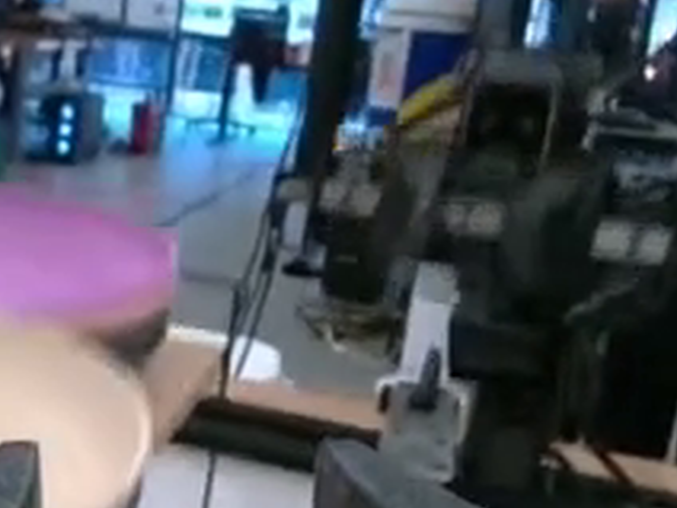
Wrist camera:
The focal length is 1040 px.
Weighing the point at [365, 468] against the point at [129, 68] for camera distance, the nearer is the point at [365, 468].
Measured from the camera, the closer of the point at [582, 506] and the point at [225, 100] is the point at [582, 506].
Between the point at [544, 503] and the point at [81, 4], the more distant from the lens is the point at [81, 4].
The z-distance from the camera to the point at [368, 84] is 1.26 meters.
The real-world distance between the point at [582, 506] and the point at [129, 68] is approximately 5.09 meters.
